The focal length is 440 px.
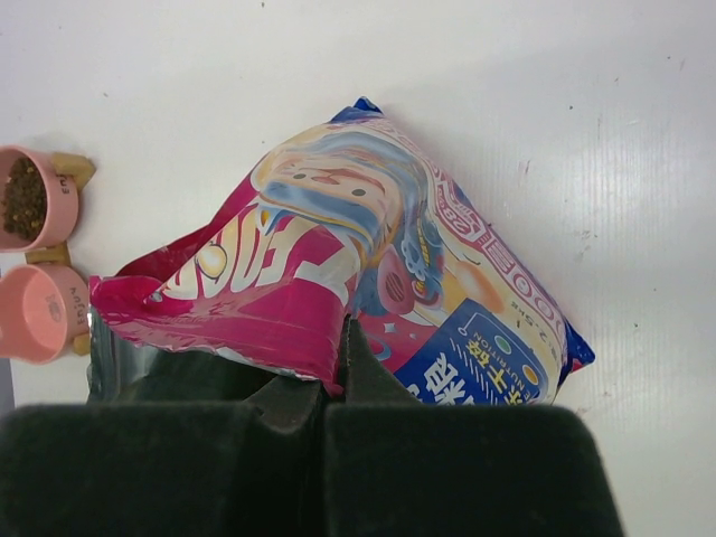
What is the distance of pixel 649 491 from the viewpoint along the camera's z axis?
0.389m

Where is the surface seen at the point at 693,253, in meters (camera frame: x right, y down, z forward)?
(0.275, -0.014, 0.359)

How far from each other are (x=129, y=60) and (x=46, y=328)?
0.360 m

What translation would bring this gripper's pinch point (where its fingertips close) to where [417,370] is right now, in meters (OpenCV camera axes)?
(0.030, 0.023, 0.037)

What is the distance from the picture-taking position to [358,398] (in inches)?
3.20

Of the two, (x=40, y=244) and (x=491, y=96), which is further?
(x=40, y=244)

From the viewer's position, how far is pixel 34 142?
1.905 ft

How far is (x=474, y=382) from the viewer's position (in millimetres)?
207

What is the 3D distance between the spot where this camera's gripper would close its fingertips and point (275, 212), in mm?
48

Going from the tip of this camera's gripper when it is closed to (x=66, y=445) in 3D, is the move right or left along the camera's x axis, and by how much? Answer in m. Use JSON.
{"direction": "left", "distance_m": 0.016}

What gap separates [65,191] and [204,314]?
1.711 feet

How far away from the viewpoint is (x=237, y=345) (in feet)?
0.350

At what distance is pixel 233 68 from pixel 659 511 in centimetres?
60.2

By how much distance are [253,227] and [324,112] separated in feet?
1.077

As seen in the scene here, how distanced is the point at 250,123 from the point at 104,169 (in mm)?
216

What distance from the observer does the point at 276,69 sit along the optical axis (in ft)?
1.507

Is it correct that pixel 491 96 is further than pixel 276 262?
Yes

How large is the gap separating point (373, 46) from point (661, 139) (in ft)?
0.883

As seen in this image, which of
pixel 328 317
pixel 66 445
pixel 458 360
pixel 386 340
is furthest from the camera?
pixel 458 360

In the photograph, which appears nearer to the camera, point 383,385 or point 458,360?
point 383,385

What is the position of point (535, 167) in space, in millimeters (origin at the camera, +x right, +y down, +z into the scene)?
(156, -92, 390)

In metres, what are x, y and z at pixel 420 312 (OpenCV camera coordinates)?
(0.028, 0.020, 0.210)

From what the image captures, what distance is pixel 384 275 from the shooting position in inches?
7.69

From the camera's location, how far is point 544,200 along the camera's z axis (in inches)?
15.39

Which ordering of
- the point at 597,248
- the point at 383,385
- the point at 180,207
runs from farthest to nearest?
the point at 180,207
the point at 597,248
the point at 383,385

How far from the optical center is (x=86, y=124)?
1.801 feet

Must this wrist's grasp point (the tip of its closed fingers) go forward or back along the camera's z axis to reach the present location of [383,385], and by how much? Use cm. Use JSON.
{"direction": "back", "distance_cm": 6.0}
